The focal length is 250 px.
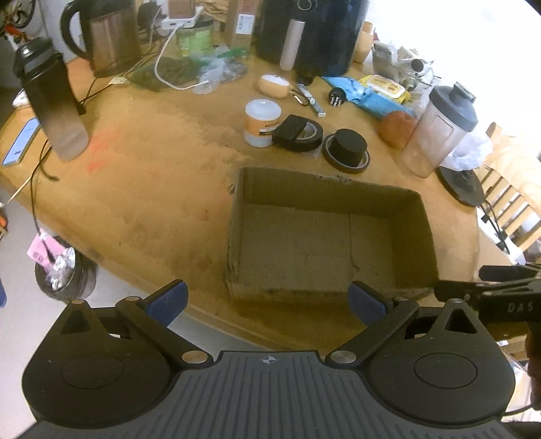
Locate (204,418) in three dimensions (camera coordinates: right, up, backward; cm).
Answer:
(-1.3, -4.0, -3.9)

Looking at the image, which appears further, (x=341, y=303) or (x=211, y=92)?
(x=211, y=92)

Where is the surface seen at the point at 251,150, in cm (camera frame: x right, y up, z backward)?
(-2.7, 11.8, -38.4)

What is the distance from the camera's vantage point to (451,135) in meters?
0.294

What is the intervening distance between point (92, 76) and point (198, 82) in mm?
363

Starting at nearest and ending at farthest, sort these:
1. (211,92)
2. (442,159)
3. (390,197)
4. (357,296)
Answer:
(357,296)
(390,197)
(442,159)
(211,92)

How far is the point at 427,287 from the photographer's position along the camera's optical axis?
0.715ft

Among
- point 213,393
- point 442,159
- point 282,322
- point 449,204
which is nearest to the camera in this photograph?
point 213,393

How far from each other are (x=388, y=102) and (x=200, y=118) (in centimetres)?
40.3

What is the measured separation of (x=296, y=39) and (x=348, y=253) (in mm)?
451

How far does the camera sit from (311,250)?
307mm

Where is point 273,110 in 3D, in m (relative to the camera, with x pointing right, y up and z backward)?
(0.008, 0.173, -0.350)

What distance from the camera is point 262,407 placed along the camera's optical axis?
4.4cm

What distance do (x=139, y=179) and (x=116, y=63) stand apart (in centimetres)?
44.9

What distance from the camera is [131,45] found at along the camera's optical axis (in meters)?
0.472

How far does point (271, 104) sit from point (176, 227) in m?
0.230

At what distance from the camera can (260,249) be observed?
29.8 centimetres

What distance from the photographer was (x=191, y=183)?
0.340 meters

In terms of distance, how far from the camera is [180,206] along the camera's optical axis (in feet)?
1.049

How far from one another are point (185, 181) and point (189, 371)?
31.9 centimetres

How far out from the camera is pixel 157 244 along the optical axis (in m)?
0.290

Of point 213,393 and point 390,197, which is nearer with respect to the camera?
point 213,393
